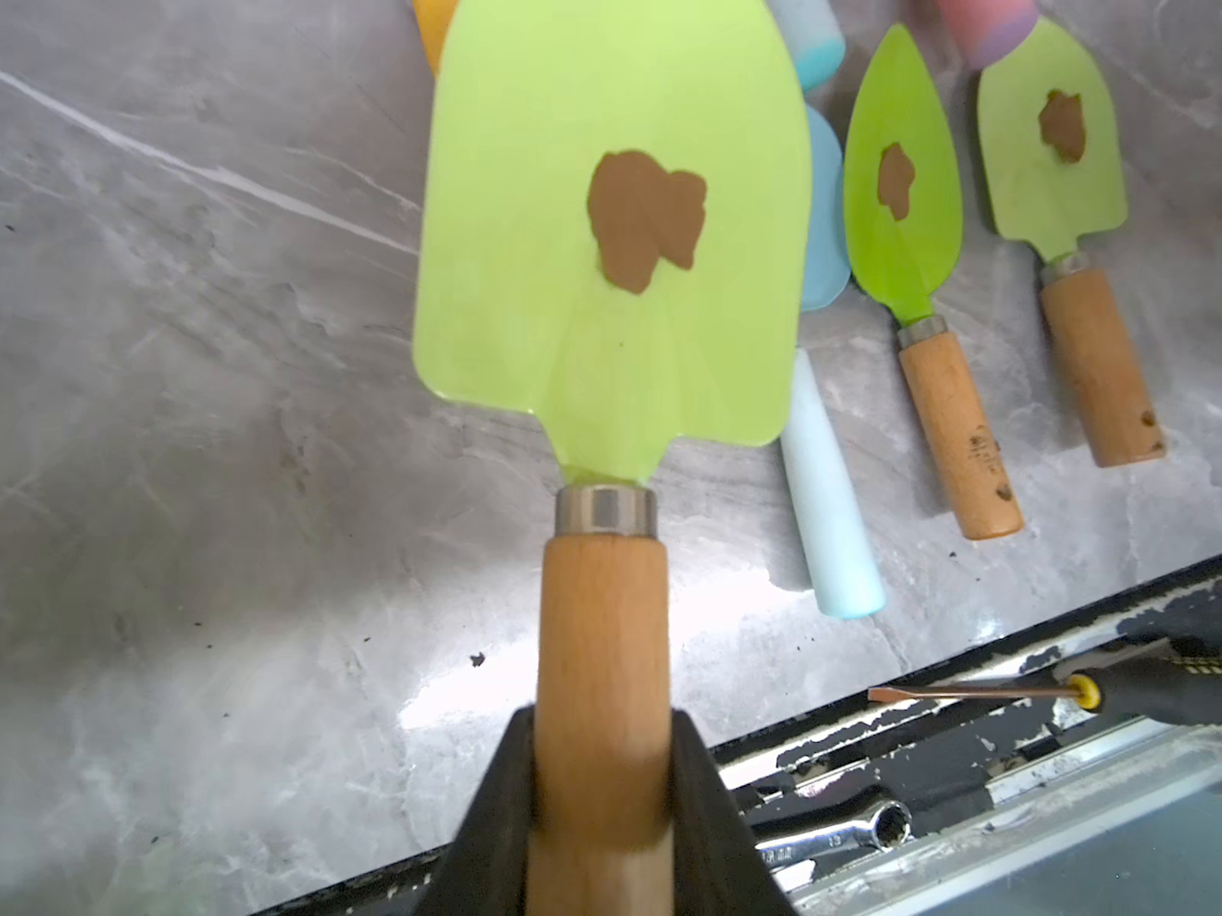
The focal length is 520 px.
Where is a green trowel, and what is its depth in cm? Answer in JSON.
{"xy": [904, 193], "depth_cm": 22.8}
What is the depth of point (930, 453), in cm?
23.5
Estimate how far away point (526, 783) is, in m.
0.076
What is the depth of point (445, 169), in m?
0.084
